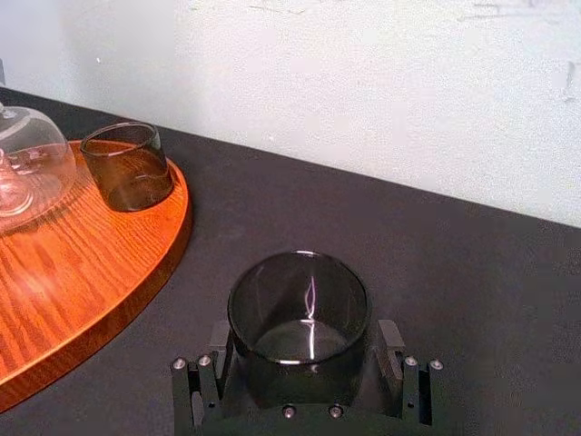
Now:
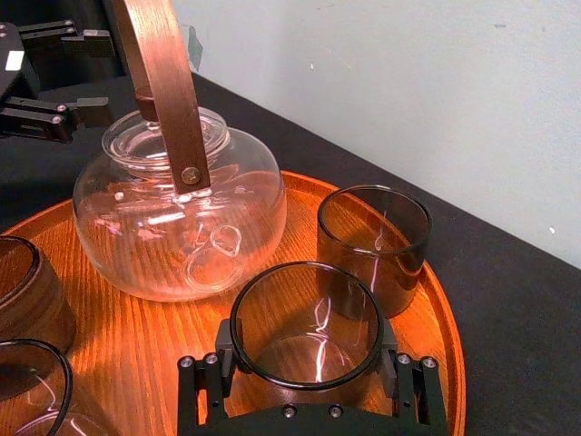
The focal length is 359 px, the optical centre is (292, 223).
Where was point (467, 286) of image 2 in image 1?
[215, 181]
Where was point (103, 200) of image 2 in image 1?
out of view
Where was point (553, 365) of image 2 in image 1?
[255, 205]
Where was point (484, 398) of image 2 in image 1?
[210, 229]
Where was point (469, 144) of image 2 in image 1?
[212, 94]
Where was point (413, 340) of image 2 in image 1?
[169, 213]
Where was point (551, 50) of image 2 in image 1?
[223, 21]
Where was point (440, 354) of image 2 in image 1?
[184, 214]
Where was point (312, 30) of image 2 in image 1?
[87, 29]
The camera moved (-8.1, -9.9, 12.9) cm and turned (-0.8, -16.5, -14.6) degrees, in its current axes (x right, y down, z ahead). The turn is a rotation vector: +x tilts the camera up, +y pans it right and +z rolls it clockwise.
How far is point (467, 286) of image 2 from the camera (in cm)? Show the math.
Same point in image 1: (215, 181)
Lens distortion: small
Without the rotation = (215, 181) rotated by (0.8, 16.5, 14.6) degrees = (332, 172)
Parallax in x = 332 − 467 = -135 px
Pixels from centre = 332 − 292 = 40 px
Depth = (focal length × move right − pixels from centre × move ahead) / parallax = (359 × (-8.1) − 40 × 12.9) / (-135) = (-2907.9 − 516) / (-135) = -3423.9 / (-135) = 25.4 cm
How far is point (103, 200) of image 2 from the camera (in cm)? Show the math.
Same point in image 1: out of view, so can't triangulate
Depth by eye ≈ 21.2 cm
